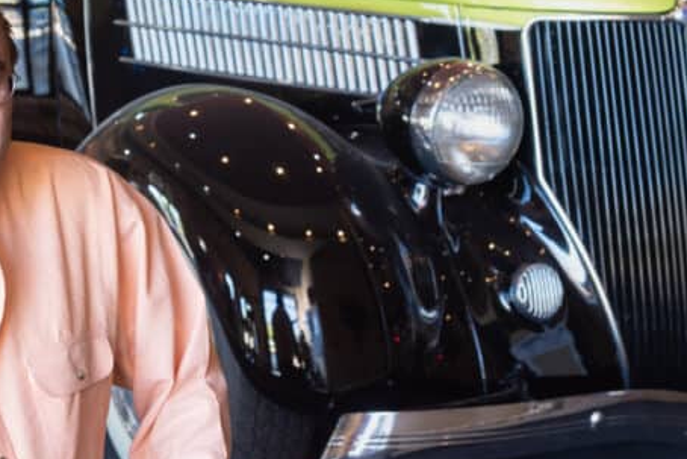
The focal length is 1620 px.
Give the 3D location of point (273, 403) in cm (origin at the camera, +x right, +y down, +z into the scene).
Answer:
(-13, 32, 298)

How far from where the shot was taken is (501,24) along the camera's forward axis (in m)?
3.33

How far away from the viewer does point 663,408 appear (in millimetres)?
3117

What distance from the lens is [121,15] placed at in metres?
3.88

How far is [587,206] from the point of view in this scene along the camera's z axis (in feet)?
10.6

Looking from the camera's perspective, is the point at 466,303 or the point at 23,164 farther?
the point at 466,303

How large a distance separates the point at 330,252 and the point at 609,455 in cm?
113

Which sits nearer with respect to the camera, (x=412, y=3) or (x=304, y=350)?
(x=304, y=350)

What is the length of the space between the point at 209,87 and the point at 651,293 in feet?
3.19

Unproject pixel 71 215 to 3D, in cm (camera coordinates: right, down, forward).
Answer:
(-33, -2, 198)

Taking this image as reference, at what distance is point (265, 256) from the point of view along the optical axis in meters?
2.87

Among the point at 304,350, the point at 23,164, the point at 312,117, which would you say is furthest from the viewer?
the point at 312,117

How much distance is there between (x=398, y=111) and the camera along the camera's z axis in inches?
124

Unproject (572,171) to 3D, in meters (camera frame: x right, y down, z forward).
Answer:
(0.45, -0.11, 3.26)

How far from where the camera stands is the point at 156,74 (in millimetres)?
3834

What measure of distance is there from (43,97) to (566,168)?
1.49m

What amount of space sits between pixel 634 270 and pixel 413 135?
0.52 m

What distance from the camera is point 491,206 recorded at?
3210 millimetres

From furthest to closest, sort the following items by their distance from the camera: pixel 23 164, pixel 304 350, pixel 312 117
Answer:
pixel 312 117, pixel 304 350, pixel 23 164

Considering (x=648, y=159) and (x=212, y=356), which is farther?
(x=648, y=159)

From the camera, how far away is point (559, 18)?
3.29m

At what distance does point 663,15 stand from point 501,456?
0.96m

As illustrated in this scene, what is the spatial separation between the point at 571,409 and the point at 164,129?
3.05 ft
